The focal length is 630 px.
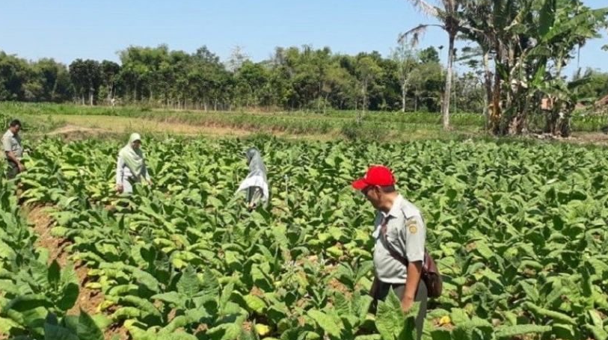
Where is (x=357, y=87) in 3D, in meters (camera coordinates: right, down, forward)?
(6.11, -9.38, 72.16)

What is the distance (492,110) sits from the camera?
3046 centimetres

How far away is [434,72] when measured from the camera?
2852 inches

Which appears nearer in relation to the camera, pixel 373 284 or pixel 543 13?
pixel 373 284

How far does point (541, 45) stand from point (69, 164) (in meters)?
21.2

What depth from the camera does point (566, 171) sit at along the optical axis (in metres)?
14.5

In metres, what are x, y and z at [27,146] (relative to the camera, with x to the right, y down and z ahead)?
(-7.63, -0.64, 16.89)

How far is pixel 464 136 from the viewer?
27.9m

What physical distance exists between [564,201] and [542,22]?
18593mm

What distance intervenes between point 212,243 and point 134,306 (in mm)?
1690

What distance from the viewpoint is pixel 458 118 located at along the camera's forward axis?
4905cm

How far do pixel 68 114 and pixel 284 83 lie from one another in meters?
24.4

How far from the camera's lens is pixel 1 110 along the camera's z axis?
1671 inches

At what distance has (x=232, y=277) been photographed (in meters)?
5.90

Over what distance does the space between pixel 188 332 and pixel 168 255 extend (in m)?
2.83

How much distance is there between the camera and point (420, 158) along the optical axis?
15319 millimetres

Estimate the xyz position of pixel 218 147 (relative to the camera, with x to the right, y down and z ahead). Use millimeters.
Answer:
(-2680, -704, 19547)

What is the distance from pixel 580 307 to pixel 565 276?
2.83 ft

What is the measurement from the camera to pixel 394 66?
73.8 m

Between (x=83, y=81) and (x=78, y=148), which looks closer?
(x=78, y=148)

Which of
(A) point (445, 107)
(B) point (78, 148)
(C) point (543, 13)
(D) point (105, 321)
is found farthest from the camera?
(A) point (445, 107)

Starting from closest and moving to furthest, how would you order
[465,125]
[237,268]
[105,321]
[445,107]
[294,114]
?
[105,321] < [237,268] < [445,107] < [465,125] < [294,114]

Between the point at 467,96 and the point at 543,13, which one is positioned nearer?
the point at 543,13
